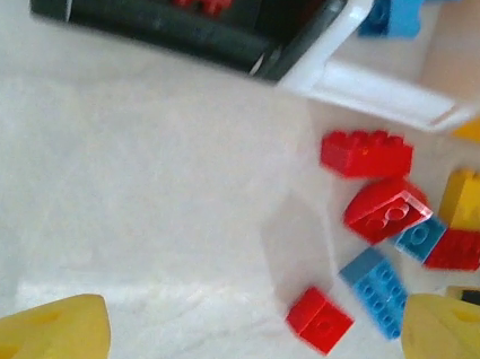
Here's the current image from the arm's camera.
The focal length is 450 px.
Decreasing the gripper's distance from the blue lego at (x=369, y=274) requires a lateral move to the right.
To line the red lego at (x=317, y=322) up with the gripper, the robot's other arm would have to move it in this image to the left.
